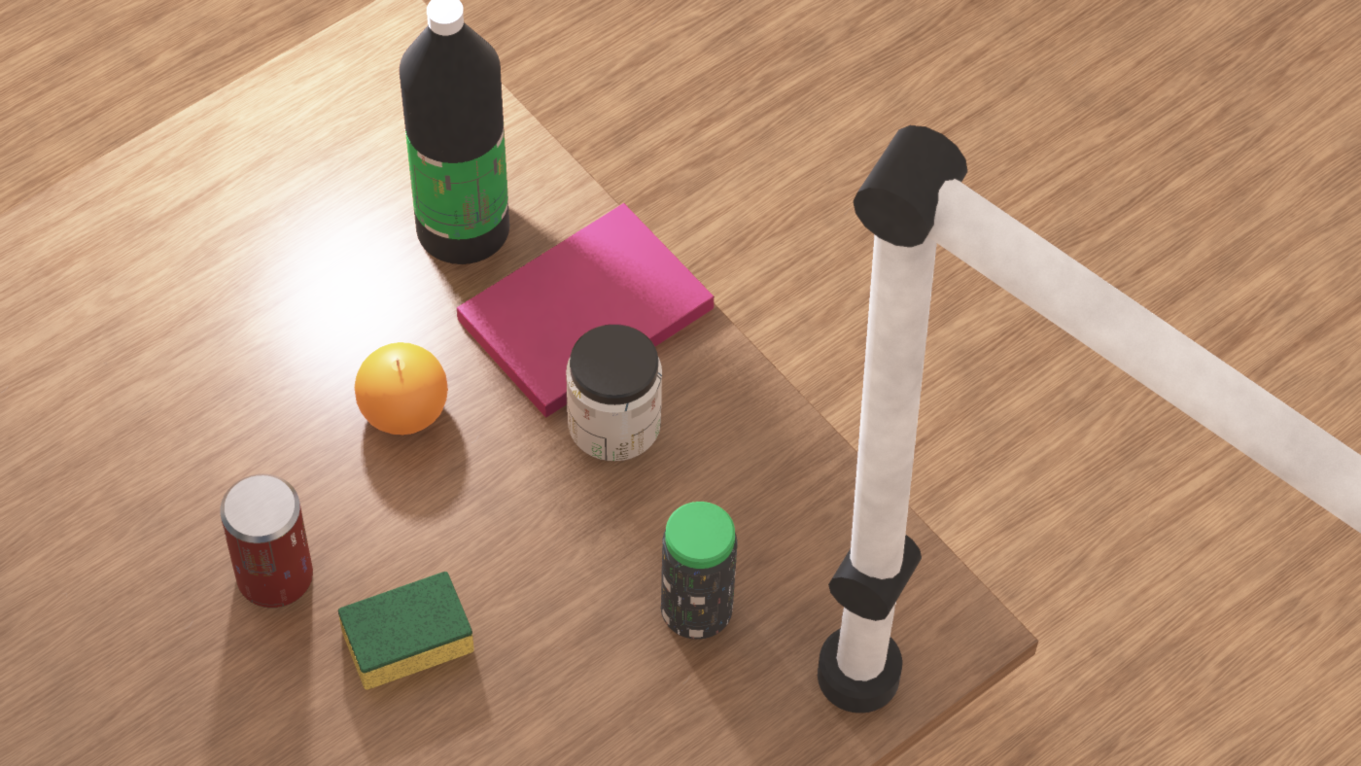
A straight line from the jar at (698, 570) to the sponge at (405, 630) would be twenty-six centimetres long.
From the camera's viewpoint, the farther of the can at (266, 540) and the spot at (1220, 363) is the can at (266, 540).
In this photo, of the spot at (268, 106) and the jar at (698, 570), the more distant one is the spot at (268, 106).
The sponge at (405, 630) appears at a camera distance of two hundred thirty-two centimetres.
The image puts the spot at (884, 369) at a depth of one hundred ninety-two centimetres.
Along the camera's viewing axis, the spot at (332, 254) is two hundred fifty-seven centimetres out.
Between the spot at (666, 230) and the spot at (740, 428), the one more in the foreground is the spot at (740, 428).
